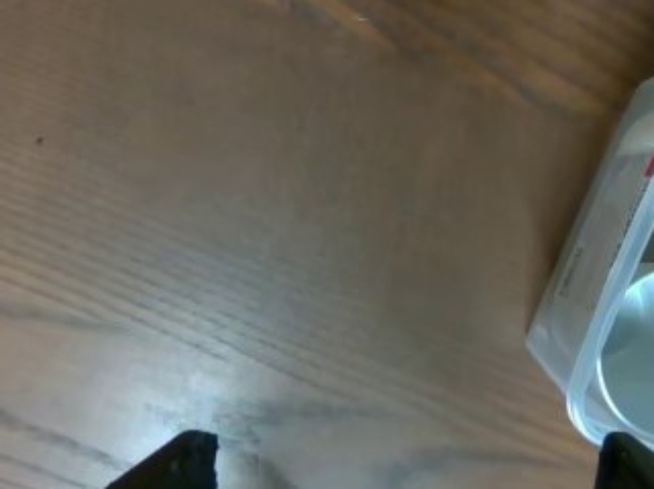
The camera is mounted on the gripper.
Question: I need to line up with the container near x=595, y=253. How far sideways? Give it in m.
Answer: 0.092 to the right

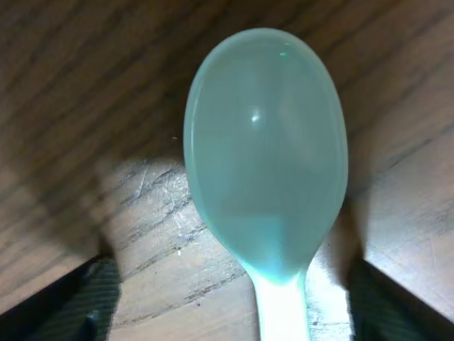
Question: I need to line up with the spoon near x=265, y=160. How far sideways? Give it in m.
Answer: 0.008 to the right

